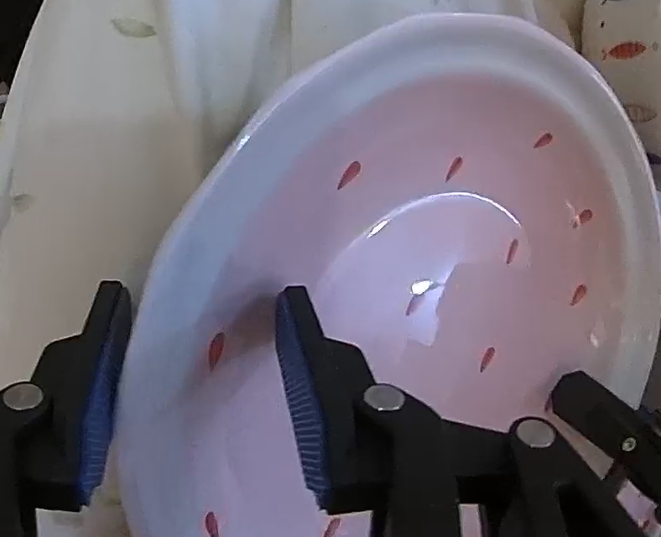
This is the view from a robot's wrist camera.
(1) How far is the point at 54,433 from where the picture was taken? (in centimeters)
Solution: Close to 7 cm.
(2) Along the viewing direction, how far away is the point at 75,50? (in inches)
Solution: 4 in, roughly.
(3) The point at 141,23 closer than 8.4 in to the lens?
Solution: yes
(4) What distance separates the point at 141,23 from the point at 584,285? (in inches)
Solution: I'd say 7 in.
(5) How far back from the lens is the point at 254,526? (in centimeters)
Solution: It's about 13 cm away.
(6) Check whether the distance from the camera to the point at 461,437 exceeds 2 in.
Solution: yes
